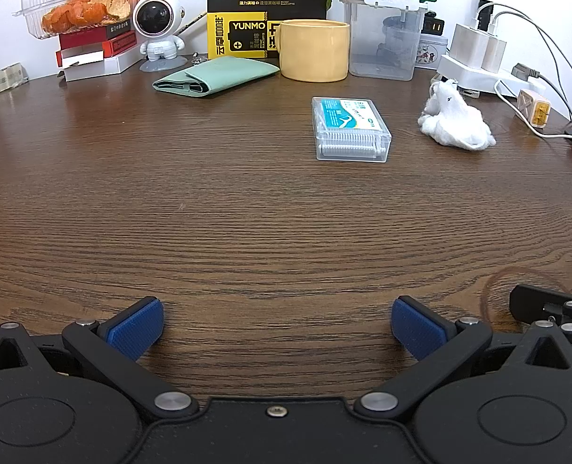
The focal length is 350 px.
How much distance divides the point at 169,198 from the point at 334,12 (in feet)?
1.410

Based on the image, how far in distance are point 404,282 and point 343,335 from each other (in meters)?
0.044

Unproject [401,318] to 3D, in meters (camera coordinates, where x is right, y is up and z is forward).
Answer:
(0.044, -0.033, 0.126)

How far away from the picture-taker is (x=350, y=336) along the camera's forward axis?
0.143m

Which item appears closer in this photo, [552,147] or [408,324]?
[408,324]

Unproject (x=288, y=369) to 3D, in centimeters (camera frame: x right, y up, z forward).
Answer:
(0.1, -5.4, 13.1)

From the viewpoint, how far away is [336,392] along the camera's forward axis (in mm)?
123

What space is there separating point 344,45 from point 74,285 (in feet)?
1.275

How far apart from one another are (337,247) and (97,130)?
26.5cm

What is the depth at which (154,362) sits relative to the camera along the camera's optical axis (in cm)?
13.0

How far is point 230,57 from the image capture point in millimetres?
438

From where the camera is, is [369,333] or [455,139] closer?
[369,333]

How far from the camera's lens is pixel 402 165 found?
0.251 m

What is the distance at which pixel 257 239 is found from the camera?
18.7 cm

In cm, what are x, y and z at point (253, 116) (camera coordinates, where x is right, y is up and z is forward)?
(-3.0, 10.8, 31.7)

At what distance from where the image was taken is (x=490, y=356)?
80 millimetres

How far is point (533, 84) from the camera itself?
1.352 ft

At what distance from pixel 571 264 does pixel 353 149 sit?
0.572ft

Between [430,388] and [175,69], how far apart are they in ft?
1.704

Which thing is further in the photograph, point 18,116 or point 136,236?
point 18,116

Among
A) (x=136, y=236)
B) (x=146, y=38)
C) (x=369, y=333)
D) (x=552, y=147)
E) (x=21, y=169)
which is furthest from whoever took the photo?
(x=146, y=38)

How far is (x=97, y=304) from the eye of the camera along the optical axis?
15.0cm

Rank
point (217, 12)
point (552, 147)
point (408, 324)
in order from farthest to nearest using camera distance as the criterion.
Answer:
1. point (217, 12)
2. point (552, 147)
3. point (408, 324)
